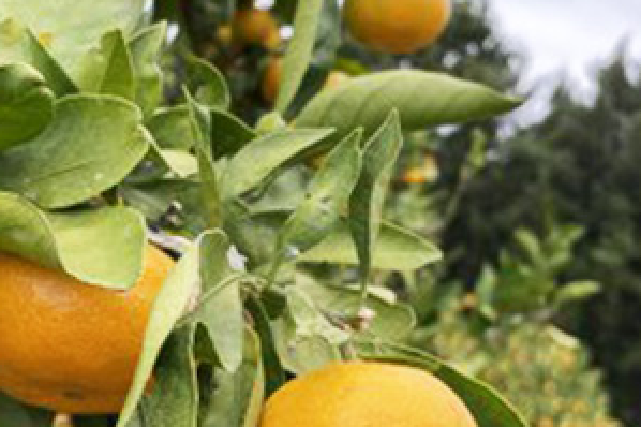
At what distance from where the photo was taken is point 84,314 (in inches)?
16.9

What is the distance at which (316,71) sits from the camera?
0.80 m

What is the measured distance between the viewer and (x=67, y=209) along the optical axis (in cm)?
48

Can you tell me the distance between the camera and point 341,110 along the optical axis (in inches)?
26.5

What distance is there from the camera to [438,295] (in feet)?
6.47

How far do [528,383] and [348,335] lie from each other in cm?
769

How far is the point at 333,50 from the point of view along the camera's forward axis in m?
0.79

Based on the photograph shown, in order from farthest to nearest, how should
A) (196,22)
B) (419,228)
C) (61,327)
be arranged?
(419,228)
(196,22)
(61,327)

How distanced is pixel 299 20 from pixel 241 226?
0.74ft

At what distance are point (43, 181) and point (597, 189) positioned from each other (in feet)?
37.5

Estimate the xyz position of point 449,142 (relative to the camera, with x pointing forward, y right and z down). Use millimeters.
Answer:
(11803, 1263, -692)

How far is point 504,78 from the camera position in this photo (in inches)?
467

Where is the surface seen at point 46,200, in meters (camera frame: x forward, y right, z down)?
(0.46, -0.10, 0.00)

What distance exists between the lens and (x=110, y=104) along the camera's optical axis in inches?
18.1

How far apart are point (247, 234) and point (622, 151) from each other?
11571 millimetres

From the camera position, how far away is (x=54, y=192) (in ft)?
1.50

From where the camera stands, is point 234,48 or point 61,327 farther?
point 234,48

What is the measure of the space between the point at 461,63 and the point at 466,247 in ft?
6.18

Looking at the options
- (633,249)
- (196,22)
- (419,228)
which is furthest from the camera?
(633,249)

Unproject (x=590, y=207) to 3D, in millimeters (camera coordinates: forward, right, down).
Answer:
(11709, 2641, -62)

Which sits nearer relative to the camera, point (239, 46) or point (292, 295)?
point (292, 295)

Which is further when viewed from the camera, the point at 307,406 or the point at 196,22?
the point at 196,22

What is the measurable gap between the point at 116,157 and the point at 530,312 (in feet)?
6.87
